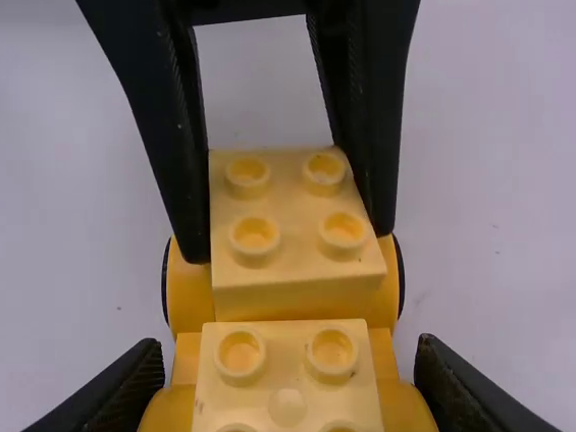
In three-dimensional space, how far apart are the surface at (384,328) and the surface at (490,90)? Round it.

about 6 in

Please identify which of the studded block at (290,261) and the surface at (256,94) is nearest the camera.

the studded block at (290,261)

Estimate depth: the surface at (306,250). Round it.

about 3 in

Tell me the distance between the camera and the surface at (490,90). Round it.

about 8 in

